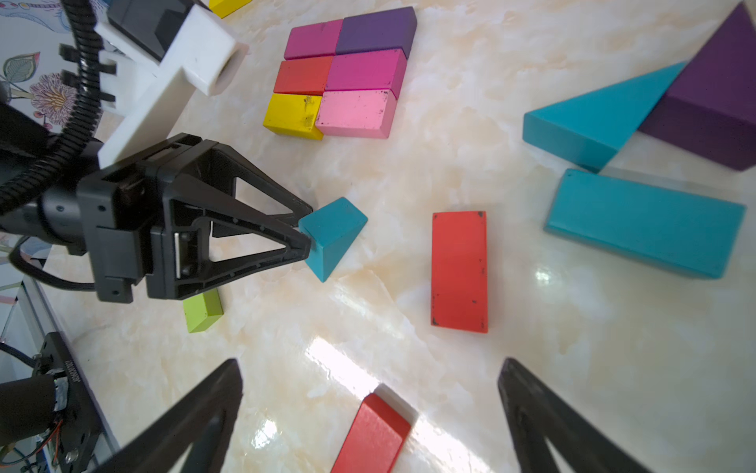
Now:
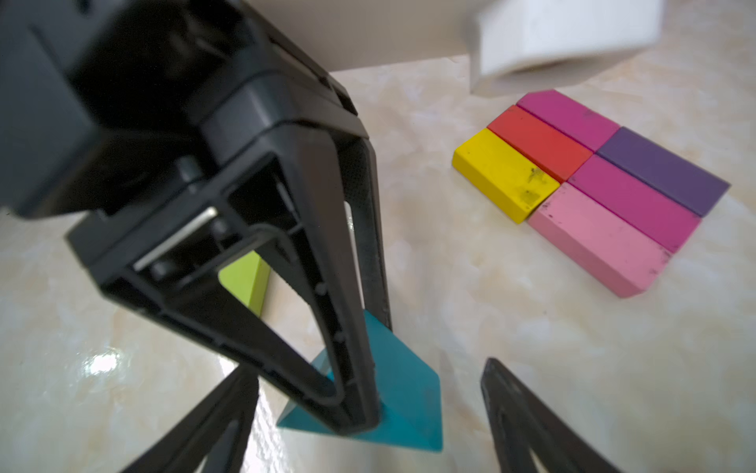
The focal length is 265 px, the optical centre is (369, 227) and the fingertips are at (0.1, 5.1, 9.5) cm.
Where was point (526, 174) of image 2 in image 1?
[302, 106]
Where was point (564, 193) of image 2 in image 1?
[325, 100]
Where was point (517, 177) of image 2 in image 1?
[298, 113]
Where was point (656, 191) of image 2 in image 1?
[372, 51]
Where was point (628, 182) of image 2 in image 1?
[356, 59]
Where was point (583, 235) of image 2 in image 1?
[342, 120]
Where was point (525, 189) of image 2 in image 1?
[305, 117]
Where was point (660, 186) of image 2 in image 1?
[374, 45]
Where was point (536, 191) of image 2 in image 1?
[310, 113]
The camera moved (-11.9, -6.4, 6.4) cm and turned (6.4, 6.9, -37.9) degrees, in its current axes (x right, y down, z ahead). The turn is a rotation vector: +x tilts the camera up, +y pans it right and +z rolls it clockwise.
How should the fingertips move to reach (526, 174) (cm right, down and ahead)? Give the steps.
In image 1: (302, 106)
Lens distortion: small
Corrected for the turn = (302, 106) rotated by (-6.4, -6.9, 37.9) degrees = (351, 112)
Shift in x = 351 − 526 = -175 px
Pixels from centre = 351 − 369 = -18 px
Depth = (focal length × move right − pixels from centre × move ahead) ÷ shift = (265 × (-11.9) − (-18) × 6.4) ÷ (-175) = (-3153.5 − (-115.2)) ÷ (-175) = -3038.3 ÷ (-175) = 17.4 cm
Right of the camera ≈ 10.4 cm
Down from the camera ≈ -3.2 cm
From the fingertips = (right, down, depth) − fingertips = (10.4, -3.2, 17.4) − (0.1, 5.1, 9.5) = (10.3, -8.3, 7.9) cm
Would the fingertips close on that exact spot? no
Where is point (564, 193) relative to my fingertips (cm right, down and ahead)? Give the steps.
In image 1: (325, 100)
Lens distortion: small
Corrected for the turn = (325, 100) rotated by (-6.4, -6.9, 37.9) degrees = (372, 122)
Shift in x = 372 − 564 = -192 px
Pixels from centre = 372 − 369 = 3 px
Depth = (focal length × move right − pixels from centre × move ahead) ÷ shift = (265 × (-11.9) − 3 × 6.4) ÷ (-192) = (-3153.5 − 19.2) ÷ (-192) = -3172.7 ÷ (-192) = 16.5 cm
Right of the camera = (x − centre x) × depth ÷ focal length = (564 − 369) × 16.5 ÷ 265 = 12.1 cm
Down from the camera = (y − centre y) × depth ÷ focal length = (193 − 227) × 16.5 ÷ 265 = -2.1 cm
From the fingertips = (right, down, depth) − fingertips = (12.1, -2.1, 16.5) − (0.1, 5.1, 9.5) = (12.0, -7.2, 7.0) cm
Would the fingertips close on that exact spot? no
